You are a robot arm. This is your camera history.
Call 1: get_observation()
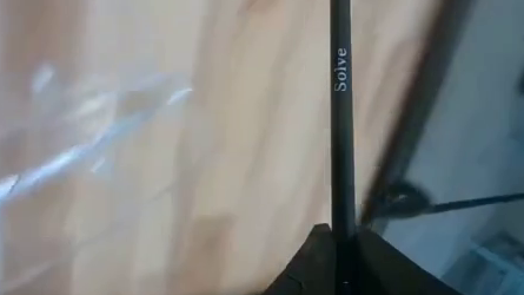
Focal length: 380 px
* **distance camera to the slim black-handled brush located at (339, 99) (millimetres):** 101
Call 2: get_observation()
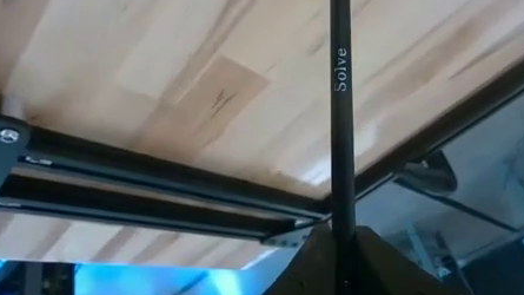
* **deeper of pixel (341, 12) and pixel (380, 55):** pixel (380, 55)
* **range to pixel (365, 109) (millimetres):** 313
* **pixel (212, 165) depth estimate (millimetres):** 327
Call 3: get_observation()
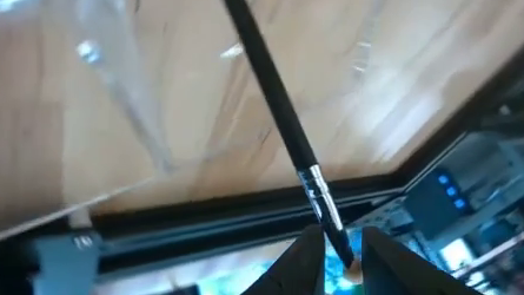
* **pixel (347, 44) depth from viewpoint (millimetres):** 205
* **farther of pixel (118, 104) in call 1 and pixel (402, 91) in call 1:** pixel (402, 91) in call 1
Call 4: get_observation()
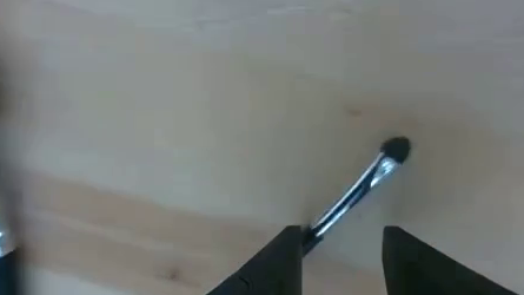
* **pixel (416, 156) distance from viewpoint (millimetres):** 100
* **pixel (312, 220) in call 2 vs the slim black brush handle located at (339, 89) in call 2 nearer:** slim black brush handle located at (339, 89) in call 2
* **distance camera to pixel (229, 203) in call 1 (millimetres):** 343
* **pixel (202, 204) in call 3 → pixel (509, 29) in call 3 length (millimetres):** 249
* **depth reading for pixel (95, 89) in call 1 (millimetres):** 251
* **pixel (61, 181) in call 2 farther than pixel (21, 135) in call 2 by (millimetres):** 47
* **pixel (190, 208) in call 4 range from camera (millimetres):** 121
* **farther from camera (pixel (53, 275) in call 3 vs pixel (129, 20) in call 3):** pixel (53, 275) in call 3
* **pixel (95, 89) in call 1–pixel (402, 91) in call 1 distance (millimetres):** 298
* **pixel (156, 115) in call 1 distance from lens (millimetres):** 278
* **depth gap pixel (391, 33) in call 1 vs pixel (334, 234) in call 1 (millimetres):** 270
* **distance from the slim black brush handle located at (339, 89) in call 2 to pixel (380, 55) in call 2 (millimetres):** 187
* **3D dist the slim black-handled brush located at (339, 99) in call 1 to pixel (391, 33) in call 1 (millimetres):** 298
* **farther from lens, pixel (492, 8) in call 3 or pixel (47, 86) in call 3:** pixel (492, 8) in call 3
